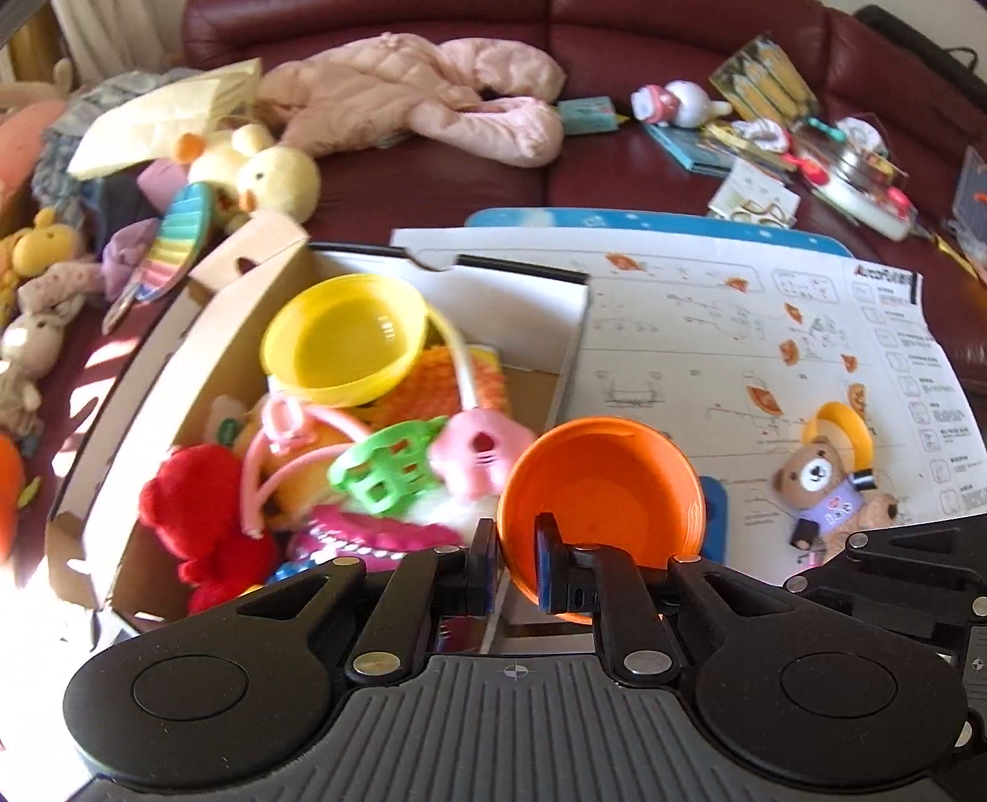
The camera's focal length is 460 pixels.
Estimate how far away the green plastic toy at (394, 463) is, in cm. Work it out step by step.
Physical size ≈ 3.8 cm
Edges: (378, 431), (412, 498)
Size in the image = √((412 − 378)² + (498 − 431)²) = 75 px
Distance from the camera = focal length × physical size / size in the image = 460 × 3.8 / 75 = 23.3 cm
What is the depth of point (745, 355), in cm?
42.7
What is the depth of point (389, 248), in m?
0.315
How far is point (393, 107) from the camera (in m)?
0.590
